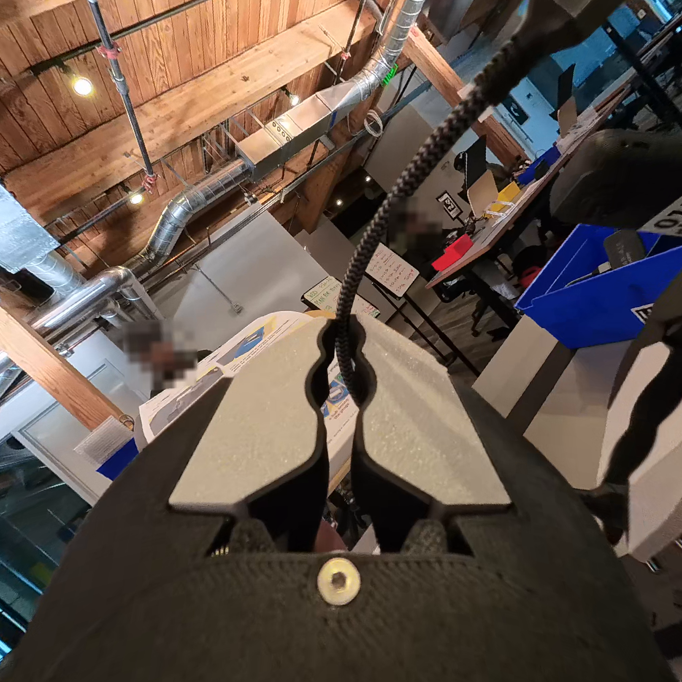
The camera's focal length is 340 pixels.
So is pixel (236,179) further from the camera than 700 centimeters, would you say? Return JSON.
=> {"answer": false}
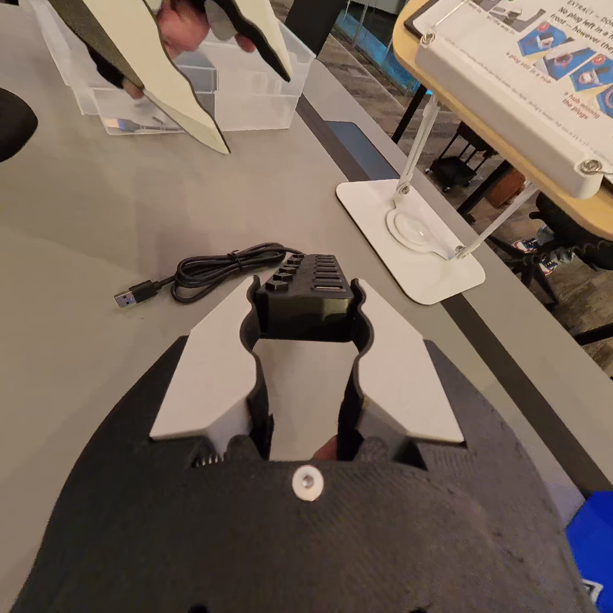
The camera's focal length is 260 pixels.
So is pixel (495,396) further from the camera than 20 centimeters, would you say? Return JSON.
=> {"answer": true}
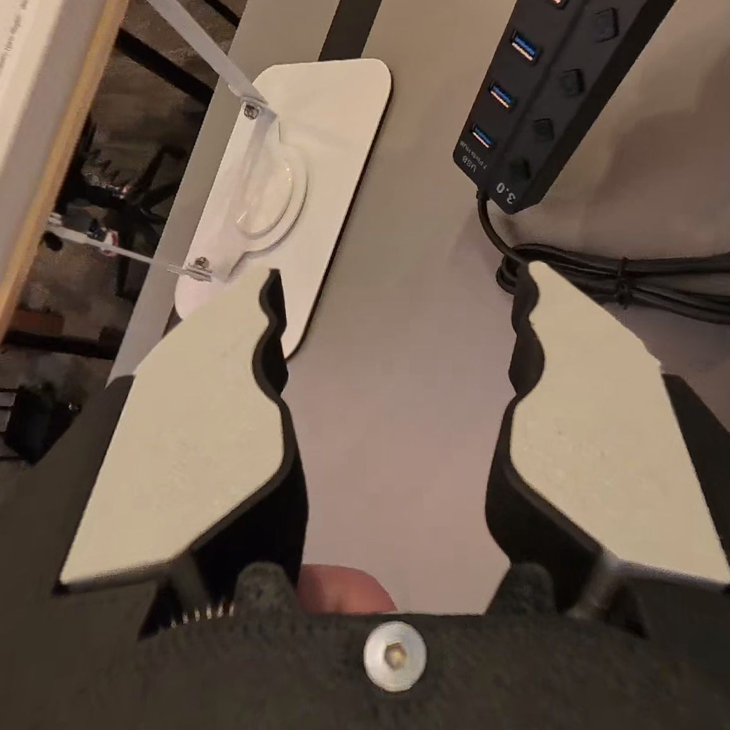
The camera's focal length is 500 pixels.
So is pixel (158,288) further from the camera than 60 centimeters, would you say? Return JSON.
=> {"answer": false}
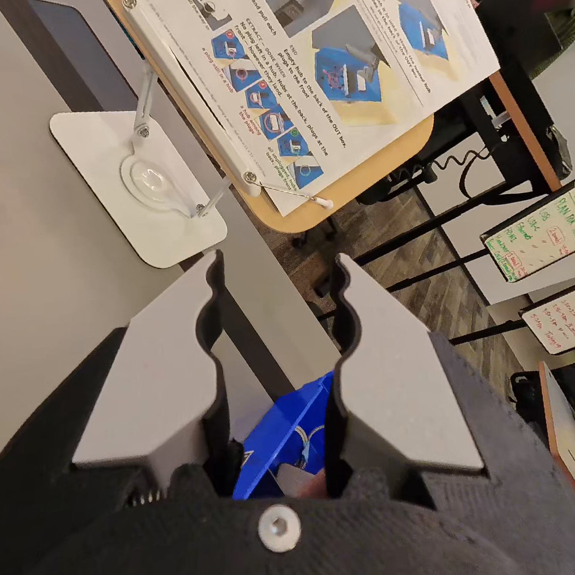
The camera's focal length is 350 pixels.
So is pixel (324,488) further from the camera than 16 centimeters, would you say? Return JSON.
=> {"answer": true}
